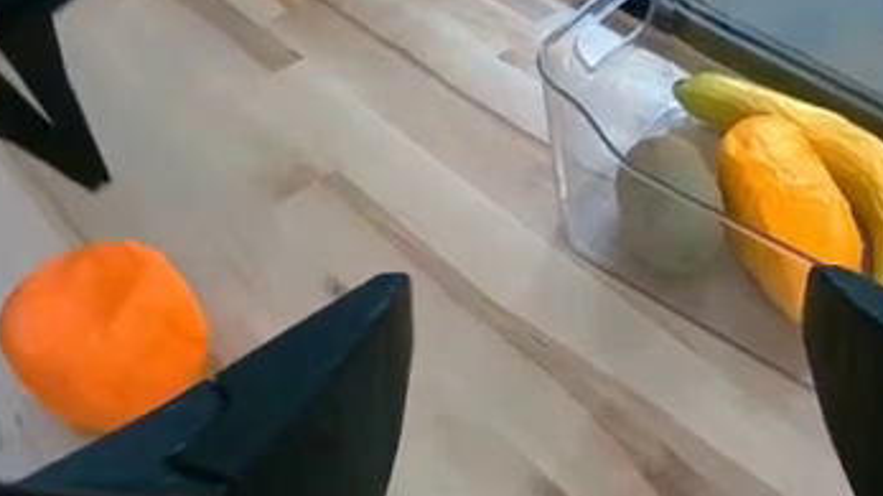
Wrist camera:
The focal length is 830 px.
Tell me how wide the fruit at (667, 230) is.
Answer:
Around 49 millimetres across.
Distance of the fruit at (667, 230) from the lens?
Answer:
378 millimetres, roughly.
